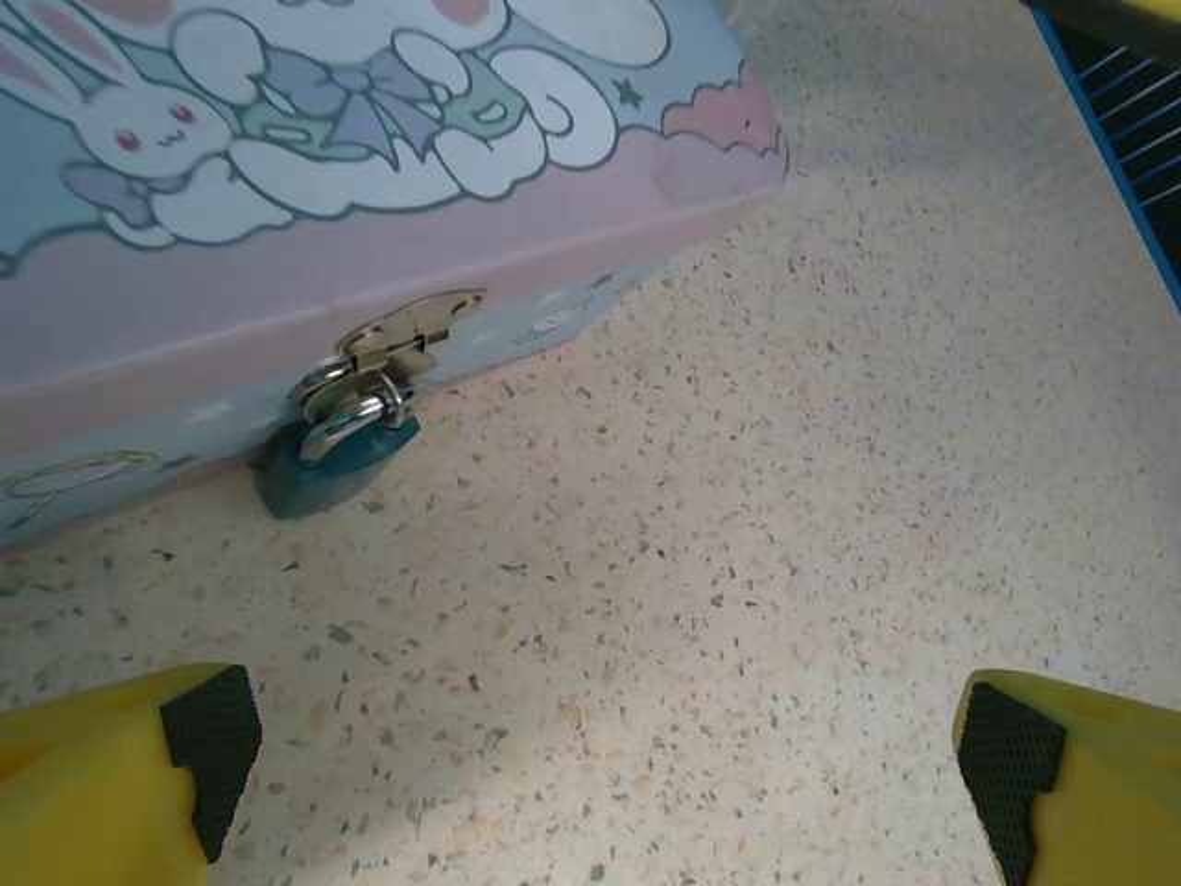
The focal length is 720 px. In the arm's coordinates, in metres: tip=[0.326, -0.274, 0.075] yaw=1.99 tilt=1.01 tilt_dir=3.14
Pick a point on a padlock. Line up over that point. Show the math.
Padlock: at (338, 456)
Where the gripper would land: (427, 719)
Gap right in the image ≈ -0.030 m
Gap up in the image ≈ 0.040 m
Image right, in the arm's axes = (cos(yaw), sin(yaw)) = (cos(1.99), sin(1.99)) = (-0.407, 0.913)
Image up, in the arm's axes = (-sin(yaw), cos(yaw)) = (-0.913, -0.407)
Move = gap right × image right + gap up × image up = -0.030 × (-0.407, 0.913) + 0.040 × (-0.913, -0.407) = (-0.024, -0.044) m
Goal = tip + move = (0.326, -0.274) + (-0.024, -0.044) = (0.302, -0.318) m
Distance to move = √((-0.024)² + (-0.044)²) = 0.050 m
Lined up already (within 0.02 m)? 0.050 ≥ 0.02, so no
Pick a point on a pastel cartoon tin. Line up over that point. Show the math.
Pastel cartoon tin: at (369, 203)
Where the gripper would land: (427, 719)
Gap right in the image ≈ -0.041 m
Gap up in the image ≈ 0.053 m
Image right, in the arm's axes = (cos(yaw), sin(yaw)) = (cos(1.99), sin(1.99)) = (-0.407, 0.913)
Image up, in the arm's axes = (-sin(yaw), cos(yaw)) = (-0.913, -0.407)
Move = gap right × image right + gap up × image up = -0.041 × (-0.407, 0.913) + 0.053 × (-0.913, -0.407) = (-0.032, -0.059) m
Goal = tip + move = (0.326, -0.274) + (-0.032, -0.059) = (0.294, -0.333) m
Distance to move = √((-0.032)² + (-0.059)²) = 0.067 m
Lined up already (within 0.02 m)? 0.067 ≥ 0.02, so no
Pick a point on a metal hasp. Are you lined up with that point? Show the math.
Metal hasp: at (410, 333)
Where the gripper would land: (427, 719)
Gap right in the image ≈ -0.031 m
Gap up in the image ≈ 0.047 m
Image right, in the arm's axes = (cos(yaw), sin(yaw)) = (cos(1.99), sin(1.99)) = (-0.407, 0.913)
Image up, in the arm's axes = (-sin(yaw), cos(yaw)) = (-0.913, -0.407)
Move = gap right × image right + gap up × image up = -0.031 × (-0.407, 0.913) + 0.047 × (-0.913, -0.407) = (-0.030, -0.047) m
Goal = tip + move = (0.326, -0.274) + (-0.030, -0.047) = (0.296, -0.321) m
Distance to move = √((-0.030)² + (-0.047)²) = 0.056 m
Lined up (within 0.02 m)? 0.056 ≥ 0.02, so no
